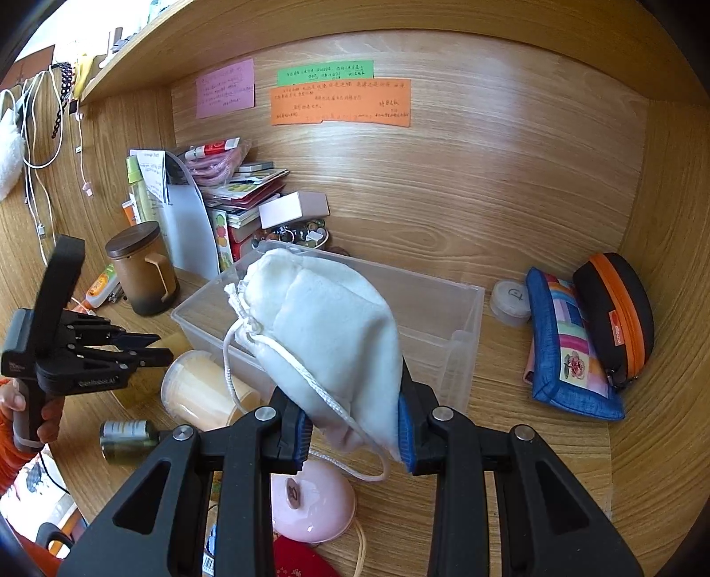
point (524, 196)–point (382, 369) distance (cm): 31
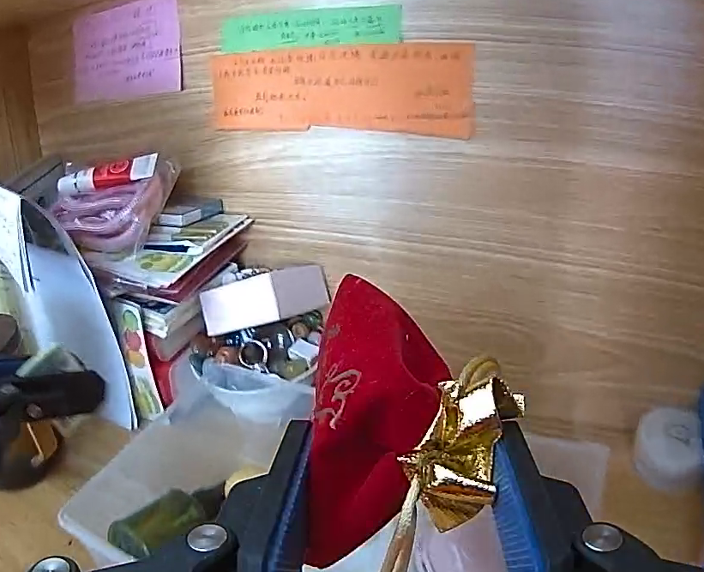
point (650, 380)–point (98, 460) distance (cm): 43
